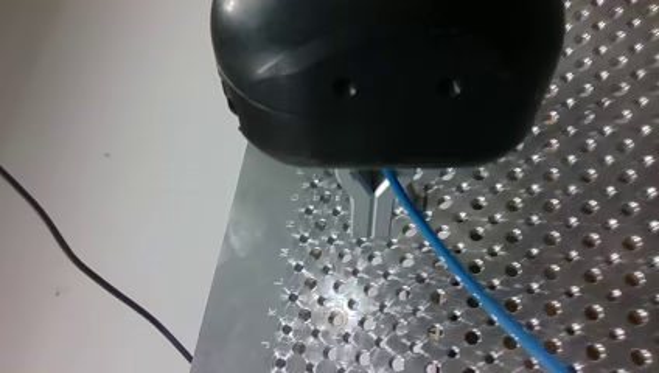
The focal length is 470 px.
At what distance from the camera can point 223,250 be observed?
0.333 metres

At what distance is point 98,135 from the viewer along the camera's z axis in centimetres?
140.0

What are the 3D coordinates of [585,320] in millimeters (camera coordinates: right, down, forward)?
(132, 65, 249)

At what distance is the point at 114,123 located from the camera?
55.23 inches

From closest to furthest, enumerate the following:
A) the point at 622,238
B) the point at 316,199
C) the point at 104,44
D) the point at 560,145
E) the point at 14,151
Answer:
the point at 622,238
the point at 560,145
the point at 316,199
the point at 14,151
the point at 104,44

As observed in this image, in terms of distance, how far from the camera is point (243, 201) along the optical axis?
34.4cm

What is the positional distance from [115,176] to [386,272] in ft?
3.925

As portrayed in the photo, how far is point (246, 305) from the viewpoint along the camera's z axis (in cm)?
31.1

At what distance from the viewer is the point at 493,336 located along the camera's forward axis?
0.259 m

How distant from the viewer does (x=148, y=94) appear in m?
1.423

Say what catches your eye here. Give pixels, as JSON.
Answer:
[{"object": "blue cable", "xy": [467, 283]}]

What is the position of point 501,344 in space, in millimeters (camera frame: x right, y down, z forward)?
(91, 80, 257)

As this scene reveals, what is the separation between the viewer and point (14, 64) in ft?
5.466

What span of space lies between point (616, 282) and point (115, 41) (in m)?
1.674

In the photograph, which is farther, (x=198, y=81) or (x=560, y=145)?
(x=198, y=81)

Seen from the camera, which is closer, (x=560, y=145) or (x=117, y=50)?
(x=560, y=145)

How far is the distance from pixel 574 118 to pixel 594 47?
55 millimetres

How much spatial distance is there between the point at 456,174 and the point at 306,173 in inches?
4.08
